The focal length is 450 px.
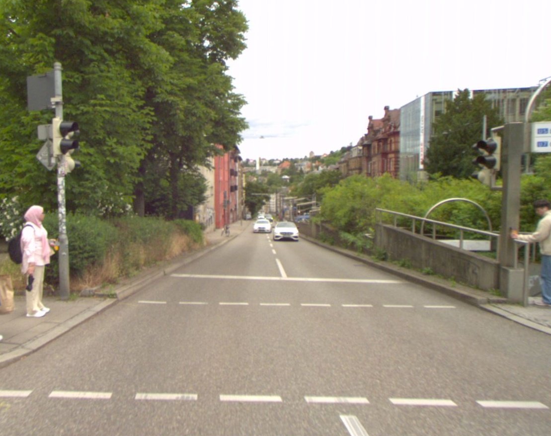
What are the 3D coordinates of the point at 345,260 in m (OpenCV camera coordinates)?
(2.56, 1.70, 19.14)

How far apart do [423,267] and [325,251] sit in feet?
37.4

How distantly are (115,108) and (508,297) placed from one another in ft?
26.2

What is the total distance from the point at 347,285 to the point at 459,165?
5062cm

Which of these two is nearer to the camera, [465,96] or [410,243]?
[410,243]

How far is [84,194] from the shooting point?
335 inches

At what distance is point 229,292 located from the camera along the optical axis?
32.5ft

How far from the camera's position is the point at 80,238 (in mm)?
7417

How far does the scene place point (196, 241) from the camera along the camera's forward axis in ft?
63.7

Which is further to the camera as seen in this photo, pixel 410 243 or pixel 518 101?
pixel 518 101

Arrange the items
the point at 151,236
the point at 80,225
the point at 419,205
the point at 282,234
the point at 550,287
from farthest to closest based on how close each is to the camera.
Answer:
1. the point at 282,234
2. the point at 419,205
3. the point at 151,236
4. the point at 550,287
5. the point at 80,225

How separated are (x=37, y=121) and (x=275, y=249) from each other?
18.3 meters

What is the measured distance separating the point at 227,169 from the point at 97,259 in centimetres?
5861

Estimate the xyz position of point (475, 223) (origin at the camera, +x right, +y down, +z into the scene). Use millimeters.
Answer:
(5924, 157, 15624)

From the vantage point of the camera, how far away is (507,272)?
880 cm

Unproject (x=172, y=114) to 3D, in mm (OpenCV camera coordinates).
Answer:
(-3050, -3005, 12706)

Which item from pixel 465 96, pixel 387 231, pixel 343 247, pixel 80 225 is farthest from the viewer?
pixel 465 96

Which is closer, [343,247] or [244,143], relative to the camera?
[244,143]

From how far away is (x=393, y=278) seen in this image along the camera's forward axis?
13330mm

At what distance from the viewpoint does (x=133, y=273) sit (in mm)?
9865

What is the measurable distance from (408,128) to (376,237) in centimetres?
6517

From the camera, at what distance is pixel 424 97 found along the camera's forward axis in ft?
232

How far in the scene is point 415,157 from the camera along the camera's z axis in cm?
7503
